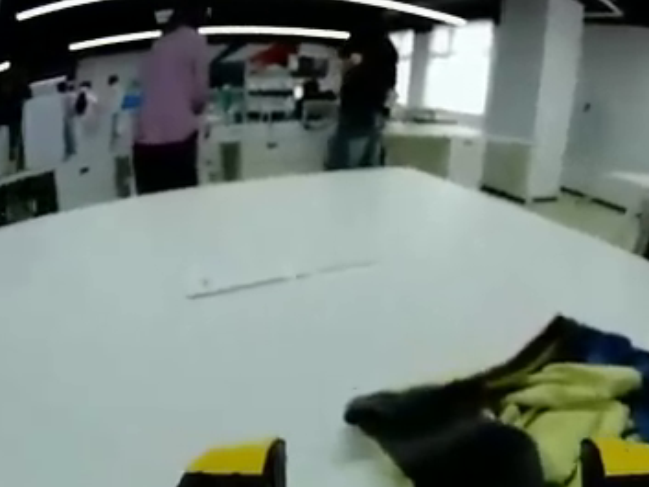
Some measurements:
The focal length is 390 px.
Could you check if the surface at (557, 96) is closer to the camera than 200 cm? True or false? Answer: false
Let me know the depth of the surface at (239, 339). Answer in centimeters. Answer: 38 cm
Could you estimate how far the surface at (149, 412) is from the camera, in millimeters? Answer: 279 mm
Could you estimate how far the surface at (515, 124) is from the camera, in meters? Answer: 3.97 m
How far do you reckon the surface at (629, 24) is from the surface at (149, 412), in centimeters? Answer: 562 cm
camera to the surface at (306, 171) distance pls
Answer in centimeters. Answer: 248 cm
